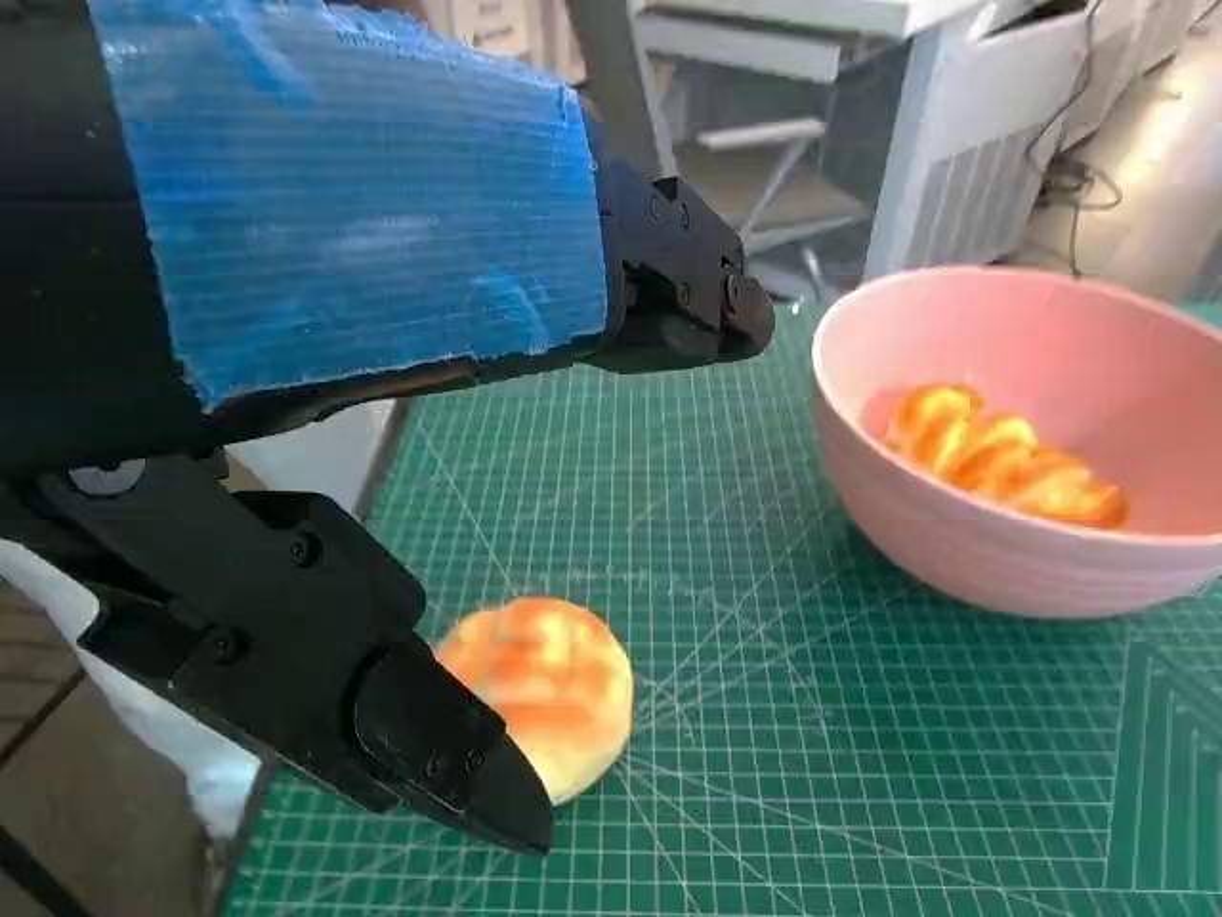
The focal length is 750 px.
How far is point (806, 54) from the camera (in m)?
1.194
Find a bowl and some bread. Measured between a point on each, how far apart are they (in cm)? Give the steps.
Bowl: pixel (1114, 373), depth ≈ 35.8 cm
Bread: pixel (541, 660), depth ≈ 26.1 cm
Gap in the image plane ≈ 29.0 cm
Depth gap = 35.8 − 26.1 = 9.7 cm
Total distance = √(gap in the image plane² + depth gap²) = √(29.0² + 9.7²) = 30.6 cm
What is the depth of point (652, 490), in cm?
39.6
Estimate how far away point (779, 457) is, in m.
0.413
